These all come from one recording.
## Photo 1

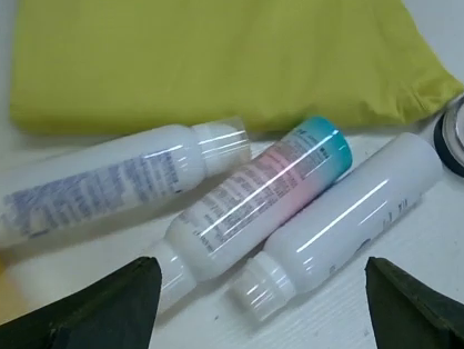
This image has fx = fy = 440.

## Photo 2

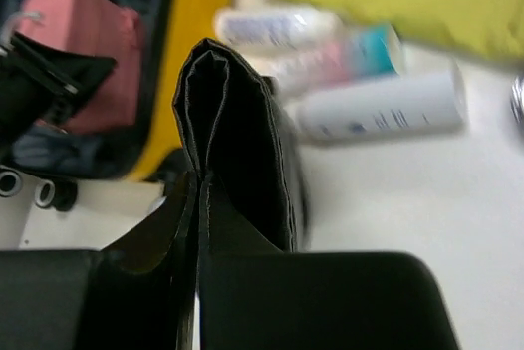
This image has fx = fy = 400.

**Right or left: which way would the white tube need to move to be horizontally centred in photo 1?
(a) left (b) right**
a

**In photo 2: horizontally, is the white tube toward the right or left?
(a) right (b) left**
a

